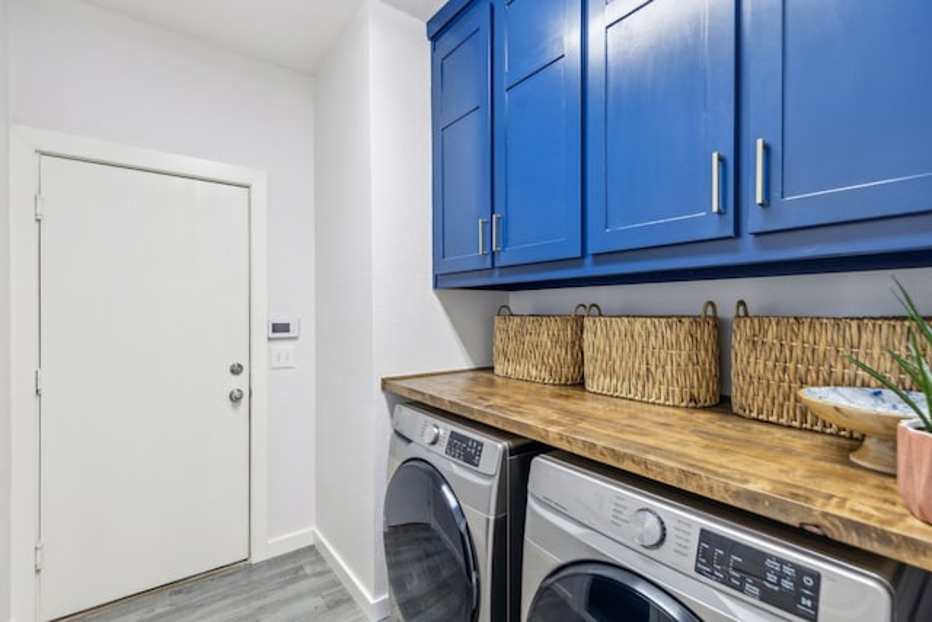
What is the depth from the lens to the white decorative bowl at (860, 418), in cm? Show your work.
Opposite edges: (812, 413), (915, 413)
True span across the view ≈ 17.8 cm
Span in pixels = 915 - 812 = 103 px
Focal length ≈ 420 px
Depth = focal length · true span / span in pixels = 420 · 17.8 / 103 = 72.6 cm
